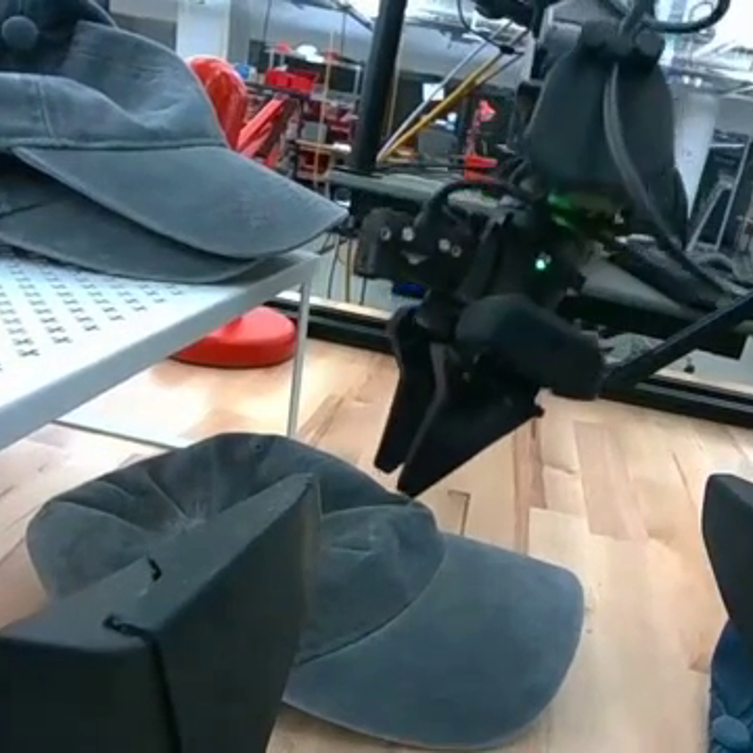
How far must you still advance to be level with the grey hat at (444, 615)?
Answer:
16 centimeters along the approach axis.
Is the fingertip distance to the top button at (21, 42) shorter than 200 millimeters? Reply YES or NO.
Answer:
NO
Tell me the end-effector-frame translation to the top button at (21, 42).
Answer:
The gripper should go 22 centimeters to the left, 10 centimeters up and 27 centimeters forward.
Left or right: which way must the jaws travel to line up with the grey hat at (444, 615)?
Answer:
Left, no doubt.
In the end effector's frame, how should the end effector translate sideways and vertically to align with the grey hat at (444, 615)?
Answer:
The in-plane displacement from the gripper axis to the grey hat at (444, 615) amounts to 1 centimeter to the left and 15 centimeters down.
